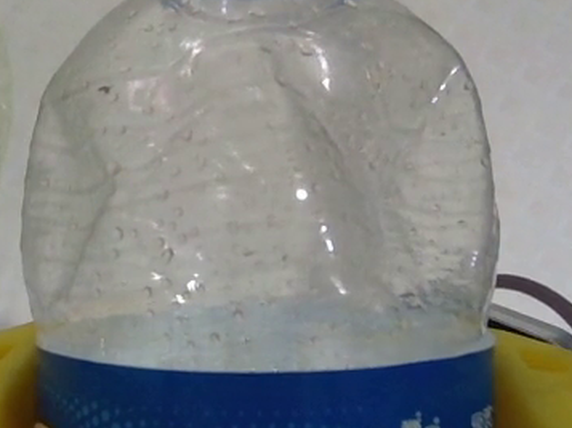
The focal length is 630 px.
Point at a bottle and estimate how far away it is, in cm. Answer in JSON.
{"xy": [258, 183], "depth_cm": 7.1}
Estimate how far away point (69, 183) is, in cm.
7.8
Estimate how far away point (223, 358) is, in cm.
6.4
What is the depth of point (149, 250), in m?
0.07
